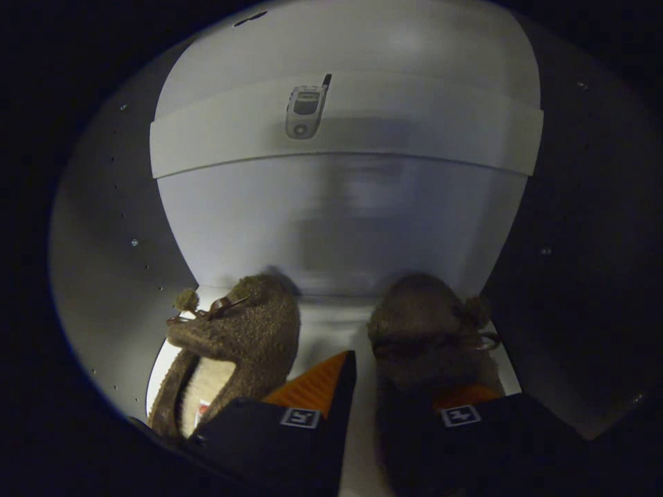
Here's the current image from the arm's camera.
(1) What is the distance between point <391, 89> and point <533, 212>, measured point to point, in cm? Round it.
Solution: Approximately 15cm
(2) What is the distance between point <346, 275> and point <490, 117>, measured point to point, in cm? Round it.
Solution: Approximately 20cm
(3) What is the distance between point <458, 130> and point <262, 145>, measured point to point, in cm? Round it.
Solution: Approximately 14cm
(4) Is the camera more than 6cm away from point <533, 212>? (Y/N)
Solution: Y
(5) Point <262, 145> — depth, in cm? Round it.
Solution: Approximately 15cm
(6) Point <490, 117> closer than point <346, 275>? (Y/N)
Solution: Y
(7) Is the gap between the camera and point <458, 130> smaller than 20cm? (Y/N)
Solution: Y
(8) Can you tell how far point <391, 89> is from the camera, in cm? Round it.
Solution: Approximately 11cm
